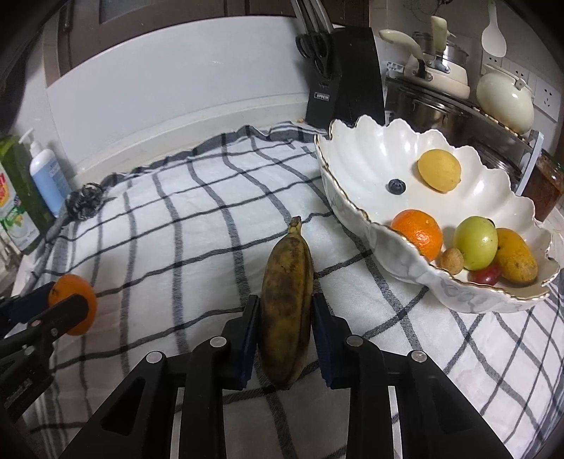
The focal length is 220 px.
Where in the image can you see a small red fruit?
(488, 275)

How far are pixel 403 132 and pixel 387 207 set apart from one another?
138mm

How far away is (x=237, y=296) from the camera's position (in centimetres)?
15.2

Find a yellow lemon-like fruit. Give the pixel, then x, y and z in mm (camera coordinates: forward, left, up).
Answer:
(439, 170), at (205, -187, 87)

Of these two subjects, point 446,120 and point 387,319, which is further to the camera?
point 446,120

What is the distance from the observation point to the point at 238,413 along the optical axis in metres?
0.096

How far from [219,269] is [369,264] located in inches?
4.81

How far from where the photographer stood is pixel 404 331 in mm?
128

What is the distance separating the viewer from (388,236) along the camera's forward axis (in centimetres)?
9.8

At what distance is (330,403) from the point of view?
10.1 centimetres

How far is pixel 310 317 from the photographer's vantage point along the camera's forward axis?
0.106 meters

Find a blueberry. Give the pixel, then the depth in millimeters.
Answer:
[397,186], 215 millimeters

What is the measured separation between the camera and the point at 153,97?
269 millimetres

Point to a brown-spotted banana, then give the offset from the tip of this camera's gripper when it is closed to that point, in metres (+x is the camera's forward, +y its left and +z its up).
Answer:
(287,304), offset (-0.025, 0.000, 0.006)

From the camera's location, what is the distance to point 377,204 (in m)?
0.209

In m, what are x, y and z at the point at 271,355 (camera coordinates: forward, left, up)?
(0.091, 0.006, -0.052)

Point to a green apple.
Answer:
(475, 243)

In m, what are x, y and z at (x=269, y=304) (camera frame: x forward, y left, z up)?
(0.106, 0.008, -0.031)

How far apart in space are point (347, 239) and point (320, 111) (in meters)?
0.301

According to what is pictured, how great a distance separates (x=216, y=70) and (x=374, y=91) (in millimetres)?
307

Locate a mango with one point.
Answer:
(517, 260)

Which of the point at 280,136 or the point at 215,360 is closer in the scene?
the point at 215,360

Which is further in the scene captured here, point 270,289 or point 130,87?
point 130,87
